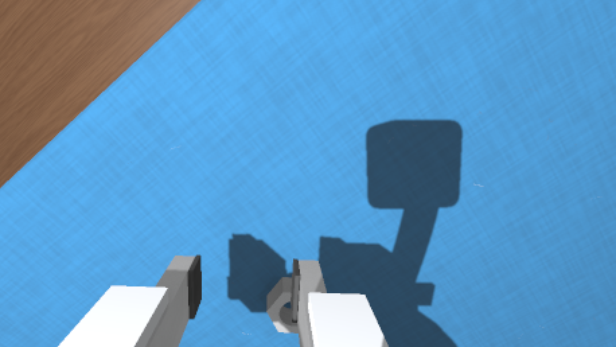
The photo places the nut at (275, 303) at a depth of twenty-one centimetres.
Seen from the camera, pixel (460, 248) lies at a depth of twenty-three centimetres.
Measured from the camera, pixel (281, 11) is eighteen centimetres away.
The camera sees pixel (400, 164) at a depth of twenty-one centimetres.
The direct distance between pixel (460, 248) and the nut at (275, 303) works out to thirteen centimetres.
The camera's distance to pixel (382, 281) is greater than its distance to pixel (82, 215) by four centimetres.
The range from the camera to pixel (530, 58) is twenty centimetres.
